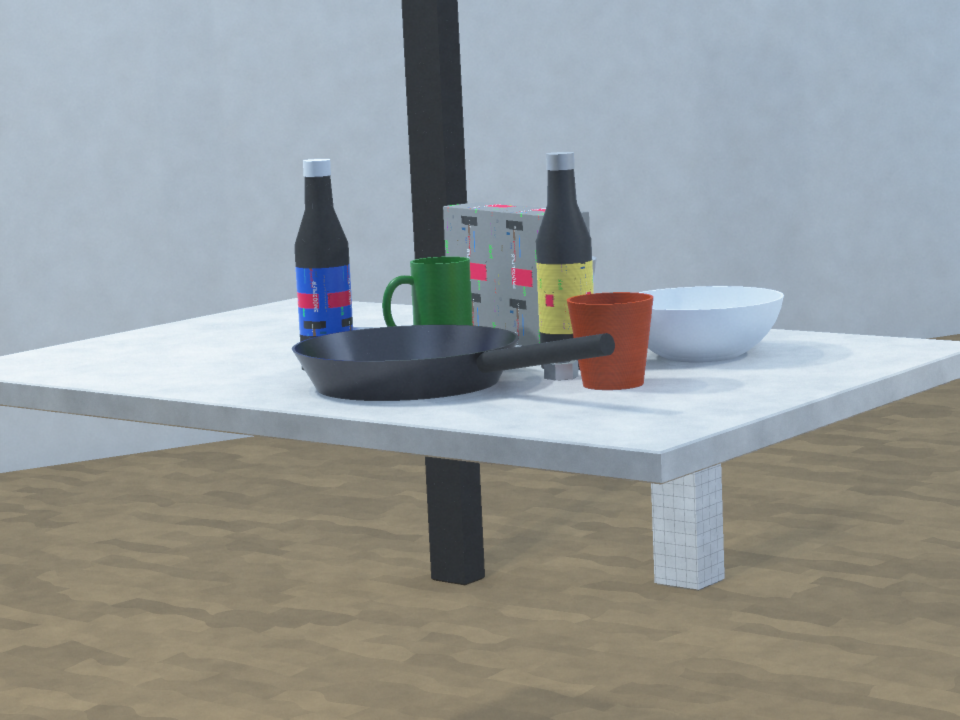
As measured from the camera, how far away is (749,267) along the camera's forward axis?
6448 millimetres

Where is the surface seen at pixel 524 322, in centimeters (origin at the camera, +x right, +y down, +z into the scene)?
(5.1, -4.3, 260.5)

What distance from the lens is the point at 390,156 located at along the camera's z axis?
19.235ft

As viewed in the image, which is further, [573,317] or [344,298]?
[344,298]

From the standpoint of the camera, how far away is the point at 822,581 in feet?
13.62

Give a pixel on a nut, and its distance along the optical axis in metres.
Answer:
[561,370], 2.376 metres

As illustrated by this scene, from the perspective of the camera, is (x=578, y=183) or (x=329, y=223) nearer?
(x=329, y=223)

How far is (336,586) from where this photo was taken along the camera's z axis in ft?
14.03

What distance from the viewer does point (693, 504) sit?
13.446 feet

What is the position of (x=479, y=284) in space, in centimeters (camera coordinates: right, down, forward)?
(-0.1, -8.9, 267.0)

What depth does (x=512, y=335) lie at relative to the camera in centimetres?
241.3

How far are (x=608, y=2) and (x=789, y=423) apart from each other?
4.08m

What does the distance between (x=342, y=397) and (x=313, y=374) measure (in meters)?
0.04

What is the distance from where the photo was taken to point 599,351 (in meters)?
2.18

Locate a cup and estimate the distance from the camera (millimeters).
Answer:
(625,332), 2289 millimeters

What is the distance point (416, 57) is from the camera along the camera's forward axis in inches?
161.74

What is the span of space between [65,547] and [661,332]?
253.4 centimetres

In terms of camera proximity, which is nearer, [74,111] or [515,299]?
[515,299]

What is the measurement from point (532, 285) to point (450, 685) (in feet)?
4.01
